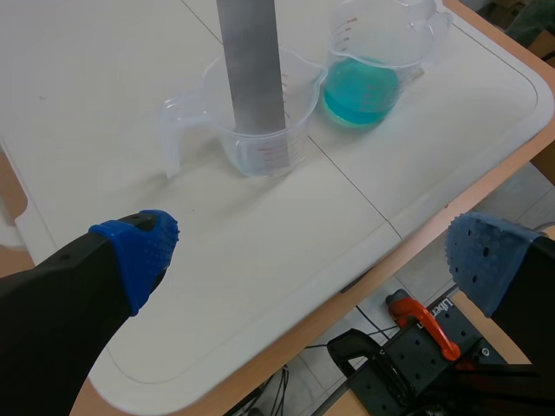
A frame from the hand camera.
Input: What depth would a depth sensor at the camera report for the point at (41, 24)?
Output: 38.5 cm
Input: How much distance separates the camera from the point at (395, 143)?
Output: 34.5 cm
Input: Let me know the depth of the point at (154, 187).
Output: 31.6 cm
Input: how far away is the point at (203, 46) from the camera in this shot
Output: 38.4 cm
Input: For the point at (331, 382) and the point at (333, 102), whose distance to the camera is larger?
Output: the point at (331, 382)
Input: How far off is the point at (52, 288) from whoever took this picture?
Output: 6.7 cm
